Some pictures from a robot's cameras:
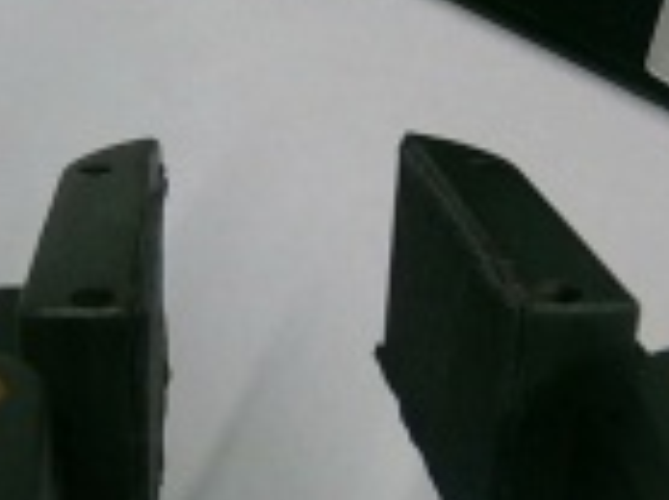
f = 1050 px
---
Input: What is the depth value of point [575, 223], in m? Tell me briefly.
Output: Maybe 0.185 m.
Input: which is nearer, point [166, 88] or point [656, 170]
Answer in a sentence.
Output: Pretty sure it's point [166, 88].
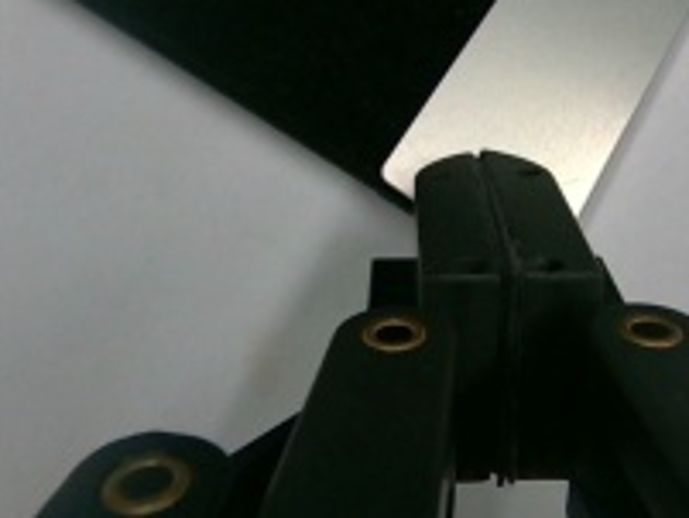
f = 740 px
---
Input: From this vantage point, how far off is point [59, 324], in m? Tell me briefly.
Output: Close to 0.104 m.
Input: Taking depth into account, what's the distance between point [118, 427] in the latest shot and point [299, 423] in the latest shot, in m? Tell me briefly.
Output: Best guess: 0.044 m.
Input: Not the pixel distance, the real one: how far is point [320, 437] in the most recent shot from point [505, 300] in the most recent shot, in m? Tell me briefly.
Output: About 0.028 m apart.
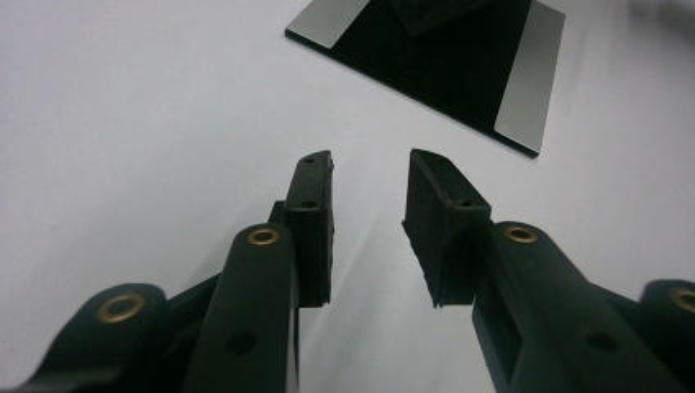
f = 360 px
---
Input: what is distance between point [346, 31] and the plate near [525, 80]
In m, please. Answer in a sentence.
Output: They're about 0.123 m apart.
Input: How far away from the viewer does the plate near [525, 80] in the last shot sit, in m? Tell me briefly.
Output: Estimated at 0.236 m.
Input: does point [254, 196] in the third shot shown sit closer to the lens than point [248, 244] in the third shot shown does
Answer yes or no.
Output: no
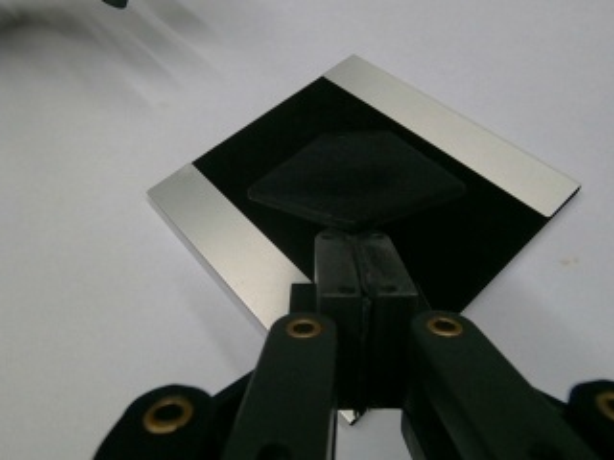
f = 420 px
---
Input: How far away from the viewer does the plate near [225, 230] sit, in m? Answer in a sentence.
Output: The camera is 0.209 m from the plate near [225, 230].
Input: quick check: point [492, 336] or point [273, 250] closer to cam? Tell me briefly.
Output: Going with point [492, 336].
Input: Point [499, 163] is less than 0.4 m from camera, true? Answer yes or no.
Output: yes
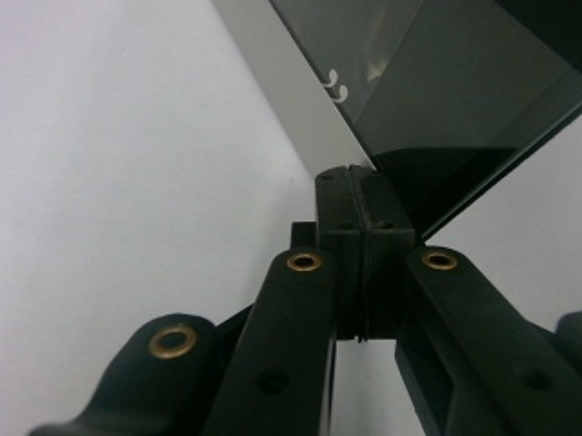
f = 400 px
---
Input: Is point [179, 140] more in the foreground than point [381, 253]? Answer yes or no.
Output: no
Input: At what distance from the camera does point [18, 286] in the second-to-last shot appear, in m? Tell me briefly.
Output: Looks like 0.204 m.
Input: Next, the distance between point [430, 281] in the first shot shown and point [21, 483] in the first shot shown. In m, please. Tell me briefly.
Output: Around 0.047 m.
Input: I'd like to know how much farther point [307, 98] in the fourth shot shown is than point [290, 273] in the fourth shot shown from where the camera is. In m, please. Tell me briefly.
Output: Around 0.058 m, I think.
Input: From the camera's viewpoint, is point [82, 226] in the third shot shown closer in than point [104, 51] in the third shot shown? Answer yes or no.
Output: yes
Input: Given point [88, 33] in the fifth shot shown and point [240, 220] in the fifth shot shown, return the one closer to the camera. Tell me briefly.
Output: Going with point [240, 220] in the fifth shot shown.
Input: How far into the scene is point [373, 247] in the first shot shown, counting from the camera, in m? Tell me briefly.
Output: 0.168 m, roughly.
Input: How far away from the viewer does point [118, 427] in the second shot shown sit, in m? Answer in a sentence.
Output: It's 0.101 m away.
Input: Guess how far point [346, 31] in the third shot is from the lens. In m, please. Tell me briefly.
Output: Roughly 0.219 m from the viewpoint.
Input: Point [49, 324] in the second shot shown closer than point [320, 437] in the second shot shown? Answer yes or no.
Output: no
